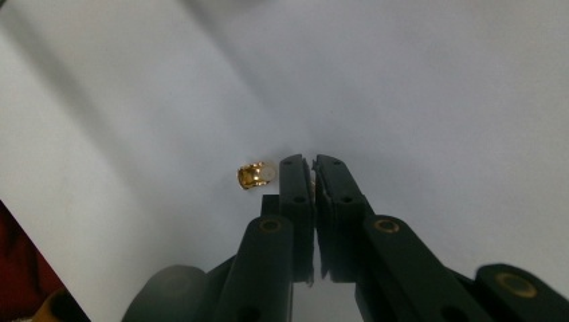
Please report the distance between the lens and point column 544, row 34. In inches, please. 4 in
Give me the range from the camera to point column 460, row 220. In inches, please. 4 in
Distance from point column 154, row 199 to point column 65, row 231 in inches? 2 in
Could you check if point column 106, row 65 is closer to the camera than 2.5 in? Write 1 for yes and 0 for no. 0
